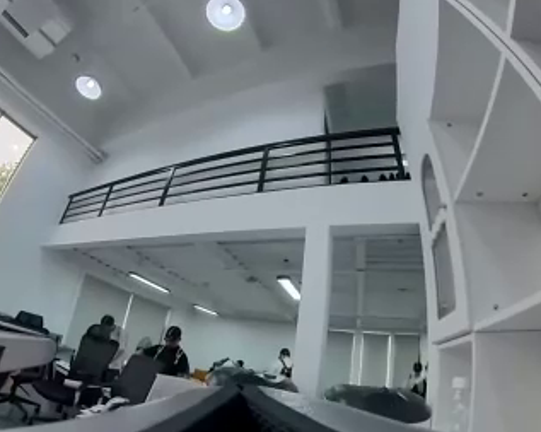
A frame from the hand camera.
In this image, the depth of the point at (77, 94) is roughly fifteen feet.
Measured point to point, the point at (116, 87) and the point at (219, 149) are ten feet apart.
From the viewpoint of this photo, the point at (434, 337) is two feet away.
Going straight from the point at (244, 207) to the point at (434, 337) covers seven feet.
